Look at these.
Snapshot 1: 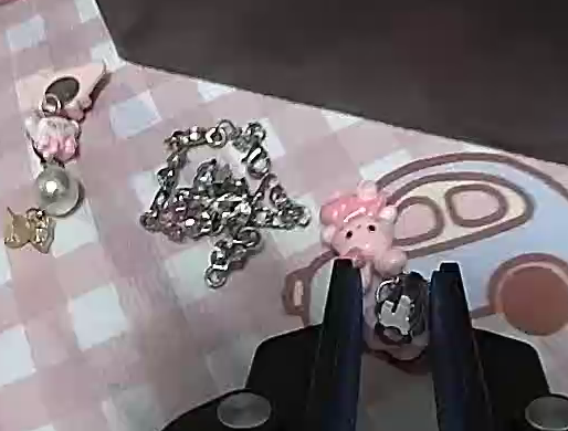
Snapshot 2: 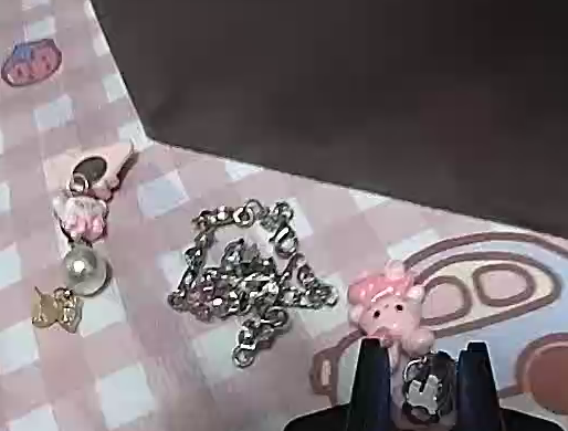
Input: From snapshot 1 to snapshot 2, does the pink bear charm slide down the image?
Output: yes
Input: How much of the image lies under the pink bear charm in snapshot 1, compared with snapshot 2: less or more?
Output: more
